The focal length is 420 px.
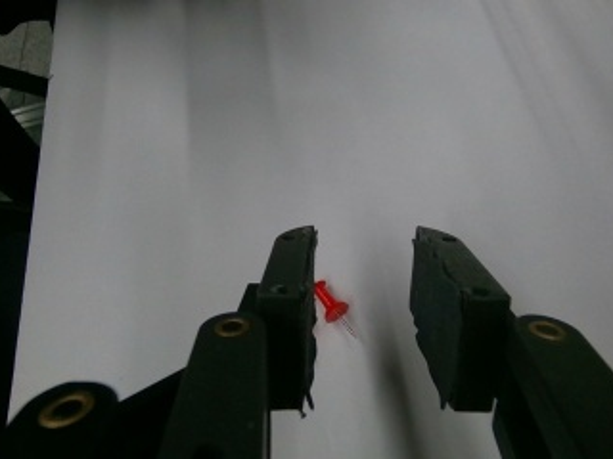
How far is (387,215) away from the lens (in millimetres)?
153

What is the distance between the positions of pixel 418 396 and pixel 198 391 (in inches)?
3.65

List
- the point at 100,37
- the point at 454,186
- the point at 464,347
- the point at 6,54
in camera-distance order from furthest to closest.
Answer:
the point at 6,54
the point at 100,37
the point at 454,186
the point at 464,347

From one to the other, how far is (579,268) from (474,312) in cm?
8.8

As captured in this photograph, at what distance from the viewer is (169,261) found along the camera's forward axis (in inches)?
6.59

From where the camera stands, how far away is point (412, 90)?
17.3 cm

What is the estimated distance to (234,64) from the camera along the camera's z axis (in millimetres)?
203

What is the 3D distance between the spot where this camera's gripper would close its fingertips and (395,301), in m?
0.038

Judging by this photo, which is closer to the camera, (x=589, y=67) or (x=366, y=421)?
(x=366, y=421)

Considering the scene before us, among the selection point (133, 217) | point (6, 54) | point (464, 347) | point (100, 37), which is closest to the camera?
point (464, 347)

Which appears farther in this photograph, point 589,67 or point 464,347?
point 589,67

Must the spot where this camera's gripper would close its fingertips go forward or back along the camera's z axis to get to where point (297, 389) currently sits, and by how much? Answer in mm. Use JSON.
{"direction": "back", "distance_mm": 40}

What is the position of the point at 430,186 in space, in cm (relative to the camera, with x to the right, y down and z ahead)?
(4.6, -1.6, 15.4)

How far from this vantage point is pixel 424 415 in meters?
0.125

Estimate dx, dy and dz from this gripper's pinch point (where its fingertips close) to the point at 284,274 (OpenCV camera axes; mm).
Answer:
(-17, 2, -33)

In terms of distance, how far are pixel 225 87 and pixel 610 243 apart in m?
0.169

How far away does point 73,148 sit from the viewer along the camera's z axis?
20.5 centimetres

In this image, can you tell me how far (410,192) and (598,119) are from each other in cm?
7.4

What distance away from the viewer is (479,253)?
0.140m

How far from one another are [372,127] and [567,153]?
73 mm

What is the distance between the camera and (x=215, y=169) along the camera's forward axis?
0.591 ft

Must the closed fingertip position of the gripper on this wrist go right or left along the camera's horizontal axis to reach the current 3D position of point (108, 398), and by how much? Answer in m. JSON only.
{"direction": "left", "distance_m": 0.040}

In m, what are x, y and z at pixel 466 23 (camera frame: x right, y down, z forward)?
(0.071, -0.091, 0.181)

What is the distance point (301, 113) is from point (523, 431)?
0.149m

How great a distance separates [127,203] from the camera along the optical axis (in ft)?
0.603

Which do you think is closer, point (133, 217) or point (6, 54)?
point (133, 217)

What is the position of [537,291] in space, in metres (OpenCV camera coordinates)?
(0.075, 0.020, 0.131)
